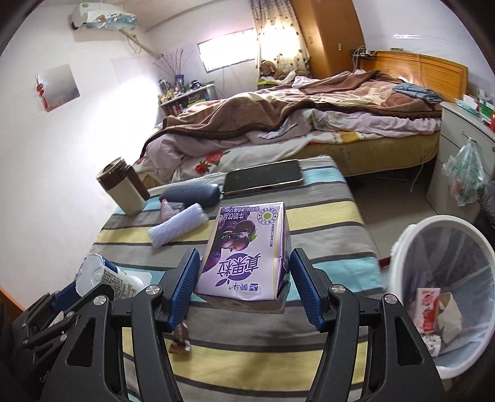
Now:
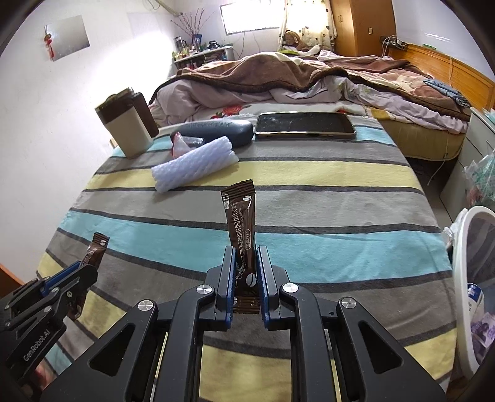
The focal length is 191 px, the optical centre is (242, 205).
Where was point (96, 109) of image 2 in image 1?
[97, 178]
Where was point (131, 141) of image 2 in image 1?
[129, 204]
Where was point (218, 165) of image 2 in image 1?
[194, 225]
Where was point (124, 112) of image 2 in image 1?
[120, 181]
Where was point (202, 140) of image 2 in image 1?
[182, 204]
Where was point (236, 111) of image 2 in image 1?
[217, 158]
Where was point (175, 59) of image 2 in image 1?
[161, 103]
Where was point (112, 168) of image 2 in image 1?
[116, 225]
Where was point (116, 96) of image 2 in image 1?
[112, 168]
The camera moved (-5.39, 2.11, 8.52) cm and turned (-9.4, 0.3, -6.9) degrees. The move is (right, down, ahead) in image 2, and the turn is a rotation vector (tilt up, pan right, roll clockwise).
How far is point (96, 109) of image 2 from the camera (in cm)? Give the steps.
In image 1: (97, 178)
Lens distortion: too large to triangulate
Depth ≈ 24.5 cm
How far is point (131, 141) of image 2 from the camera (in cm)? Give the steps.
In image 1: (129, 204)
Lens distortion: too large to triangulate
Depth ≈ 30.6 cm
